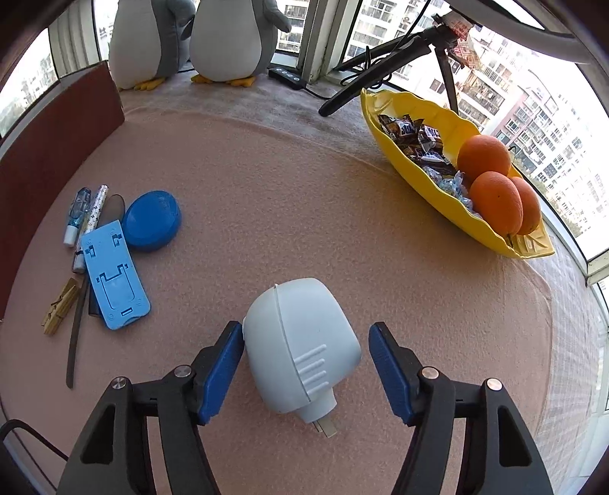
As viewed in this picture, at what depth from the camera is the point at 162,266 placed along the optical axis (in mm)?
146

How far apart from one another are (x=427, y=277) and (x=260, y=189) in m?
0.157

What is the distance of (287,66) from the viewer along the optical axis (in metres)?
0.274

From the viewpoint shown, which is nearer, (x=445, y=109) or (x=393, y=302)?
(x=393, y=302)

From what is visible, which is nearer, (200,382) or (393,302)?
(200,382)

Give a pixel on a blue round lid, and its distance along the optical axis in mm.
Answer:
(152, 221), 144 mm

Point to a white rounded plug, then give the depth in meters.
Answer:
[300,342], 0.093 meters

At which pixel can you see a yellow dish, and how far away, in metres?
(495,243), 0.157 metres

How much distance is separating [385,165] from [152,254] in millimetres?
234

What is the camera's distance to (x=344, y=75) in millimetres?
276

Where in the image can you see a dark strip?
(76, 335)

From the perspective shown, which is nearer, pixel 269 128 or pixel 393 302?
pixel 393 302

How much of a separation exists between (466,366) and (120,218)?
0.311 m

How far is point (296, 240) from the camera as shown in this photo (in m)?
0.171

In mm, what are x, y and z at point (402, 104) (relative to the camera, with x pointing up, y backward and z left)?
(196, -221, -118)

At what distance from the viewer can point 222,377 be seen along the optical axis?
8.2cm

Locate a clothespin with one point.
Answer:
(59, 307)

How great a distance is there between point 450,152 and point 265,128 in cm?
24.6

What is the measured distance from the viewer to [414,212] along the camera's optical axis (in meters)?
0.204

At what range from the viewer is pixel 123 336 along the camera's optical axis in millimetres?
122

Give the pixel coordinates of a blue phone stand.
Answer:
(114,274)

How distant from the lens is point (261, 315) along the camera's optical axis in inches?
4.03

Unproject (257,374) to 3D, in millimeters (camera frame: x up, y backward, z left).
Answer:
(-50, -98, 22)
